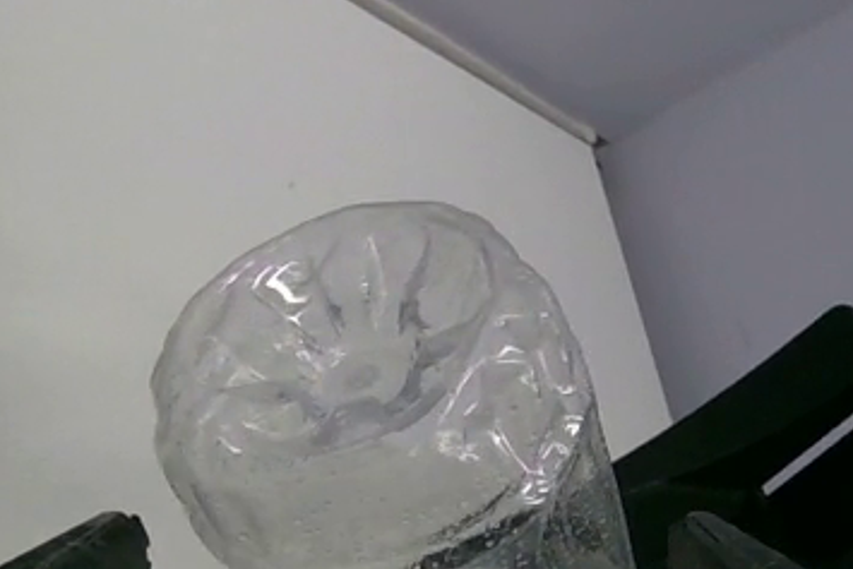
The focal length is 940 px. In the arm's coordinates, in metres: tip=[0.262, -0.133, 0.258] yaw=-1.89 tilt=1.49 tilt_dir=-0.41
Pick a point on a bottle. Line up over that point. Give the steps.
Bottle: at (380, 445)
Where the gripper would land: (407, 523)
Gap right in the image ≈ -0.021 m
Gap up in the image ≈ -0.002 m
Image right, in the arm's axes = (cos(yaw), sin(yaw)) = (cos(-1.89), sin(-1.89)) = (-0.314, -0.949)
Image up, in the arm's axes = (-sin(yaw), cos(yaw)) = (0.949, -0.314)
Move = gap right * image right + gap up * image up = -0.021 * (-0.314, -0.949) + (-0.002) * (0.949, -0.314) = (0.005, 0.021) m
New position = tip + move = (0.262, -0.133) + (0.005, 0.021) = (0.267, -0.112) m
Length of the move = sqrt(0.005^2 + 0.021^2) = 0.022 m
Lined up to begin with (within 0.02 m)? 0.022 >= 0.02, so no
